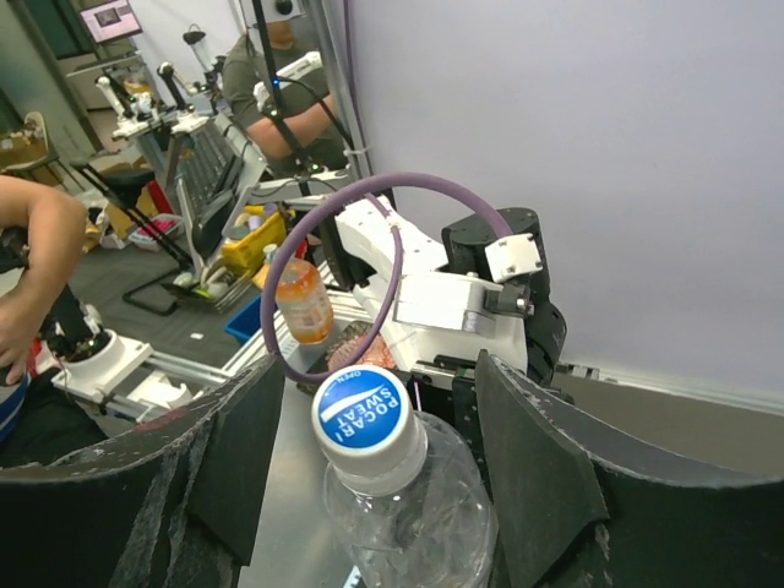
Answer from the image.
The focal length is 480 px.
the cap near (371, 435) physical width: 2.7 centimetres.
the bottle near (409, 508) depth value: 16.1 centimetres.
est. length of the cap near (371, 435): 4.1 centimetres.
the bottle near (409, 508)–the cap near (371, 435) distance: 4.7 centimetres.
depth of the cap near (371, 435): 13.1 centimetres.
